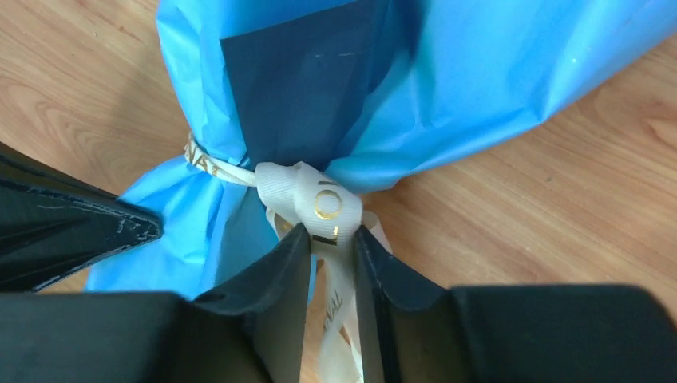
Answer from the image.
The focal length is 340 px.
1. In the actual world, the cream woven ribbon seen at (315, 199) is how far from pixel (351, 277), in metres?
That's roughly 0.037 m.
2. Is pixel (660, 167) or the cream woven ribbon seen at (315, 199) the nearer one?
The cream woven ribbon seen at (315, 199), it seems.
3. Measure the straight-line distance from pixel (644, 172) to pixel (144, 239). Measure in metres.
0.252 m
